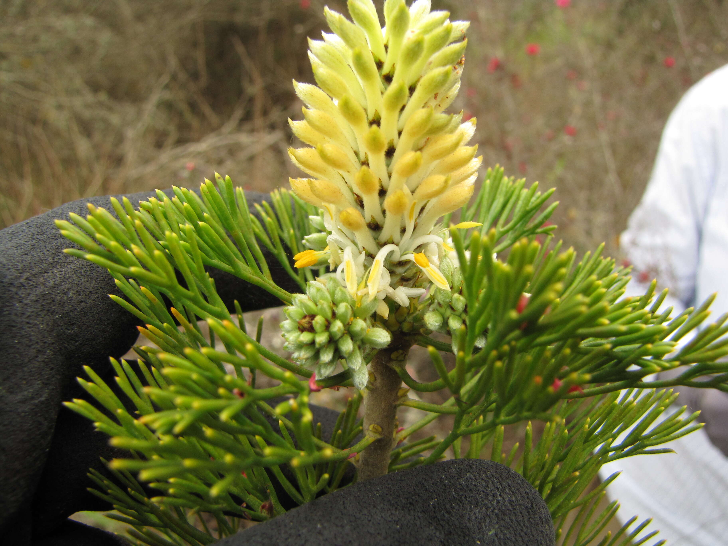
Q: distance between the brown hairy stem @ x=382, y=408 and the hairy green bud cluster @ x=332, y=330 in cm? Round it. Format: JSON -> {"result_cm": 3}
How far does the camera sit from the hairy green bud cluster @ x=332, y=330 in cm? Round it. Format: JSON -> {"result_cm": 10}
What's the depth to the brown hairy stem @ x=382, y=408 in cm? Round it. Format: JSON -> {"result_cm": 12}
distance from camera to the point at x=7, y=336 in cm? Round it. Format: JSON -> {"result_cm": 12}
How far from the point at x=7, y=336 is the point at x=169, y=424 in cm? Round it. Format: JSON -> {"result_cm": 6}
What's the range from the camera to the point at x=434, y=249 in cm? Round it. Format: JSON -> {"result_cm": 12}
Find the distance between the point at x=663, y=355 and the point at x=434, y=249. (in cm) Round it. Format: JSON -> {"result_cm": 5}
